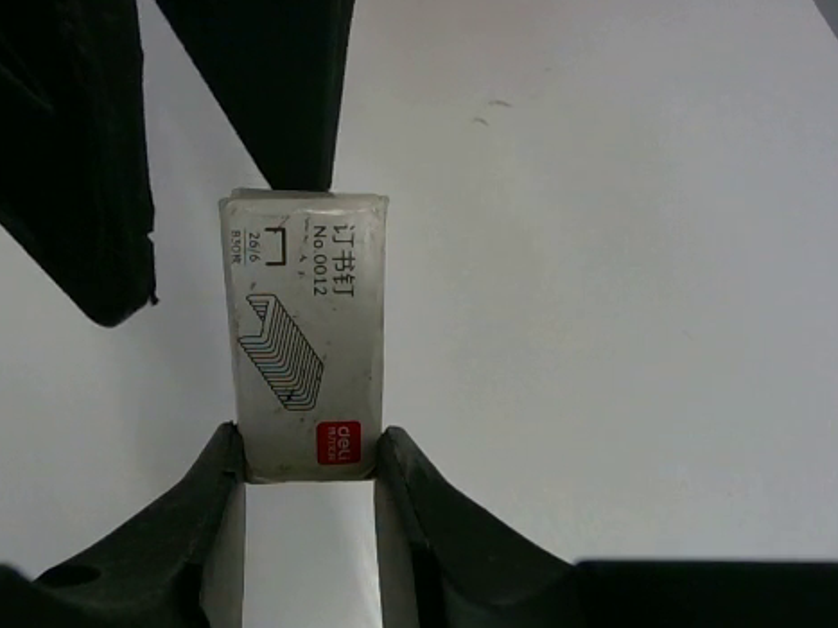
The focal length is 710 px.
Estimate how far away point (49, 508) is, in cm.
34.8
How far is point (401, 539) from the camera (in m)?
0.093
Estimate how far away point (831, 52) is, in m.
0.423
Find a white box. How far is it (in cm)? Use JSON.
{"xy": [304, 253], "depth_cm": 12.8}
